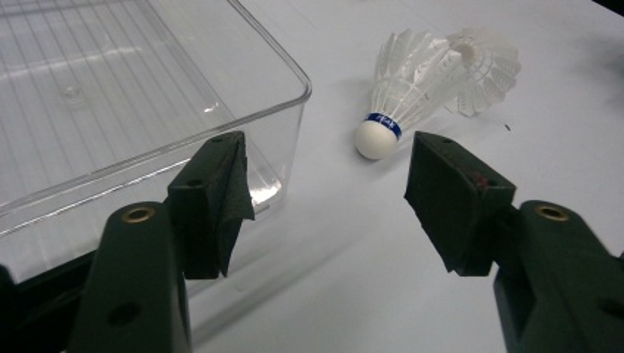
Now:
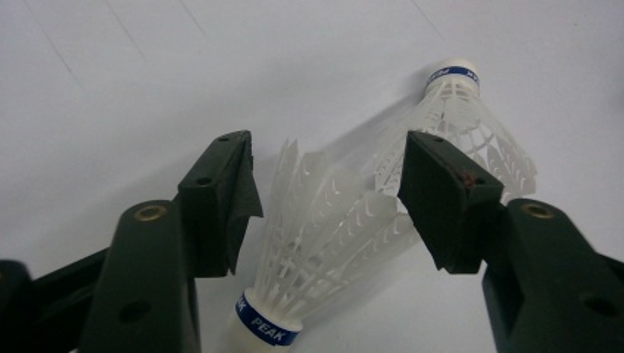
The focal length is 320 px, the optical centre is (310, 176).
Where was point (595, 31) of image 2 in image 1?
[547, 42]
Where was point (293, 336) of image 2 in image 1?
[398, 130]
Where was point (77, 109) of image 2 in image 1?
[255, 53]
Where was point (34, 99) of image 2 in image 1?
[233, 48]
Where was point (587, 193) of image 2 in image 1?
[566, 115]
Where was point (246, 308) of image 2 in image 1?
[370, 115]
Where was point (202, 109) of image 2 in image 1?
[320, 58]
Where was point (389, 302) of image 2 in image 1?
hidden
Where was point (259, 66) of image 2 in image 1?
[348, 44]
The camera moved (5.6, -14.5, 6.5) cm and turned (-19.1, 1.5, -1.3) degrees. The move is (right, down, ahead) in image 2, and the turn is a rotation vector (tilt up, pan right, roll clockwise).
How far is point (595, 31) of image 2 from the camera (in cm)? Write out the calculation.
In image 1: (547, 42)
Lens distortion: small
Without the rotation = (547, 42) rotated by (19.1, -1.5, 1.3) degrees = (591, -98)
Parallax in y = -98 - 31 = -129 px
Pixels from centre = -98 - 176 = -274 px
Depth = (focal length × move down - pixels from centre × move ahead) / parallax = (320 × (-14.5) - (-274) × 6.5) / (-129) = (-4640 - (-1781)) / (-129) = -2859 / (-129) = 22.2 cm
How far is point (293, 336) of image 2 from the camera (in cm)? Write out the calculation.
In image 1: (398, 130)
Lens distortion: small
Without the rotation = (398, 130) rotated by (19.1, -1.5, 1.3) degrees = (401, 14)
Parallax in y = 14 - 336 = -322 px
Pixels from centre = 14 - 176 = -162 px
Depth = (focal length × move down - pixels from centre × move ahead) / parallax = (320 × (-14.5) - (-162) × 6.5) / (-322) = (-4640 - (-1053)) / (-322) = -3587 / (-322) = 11.1 cm
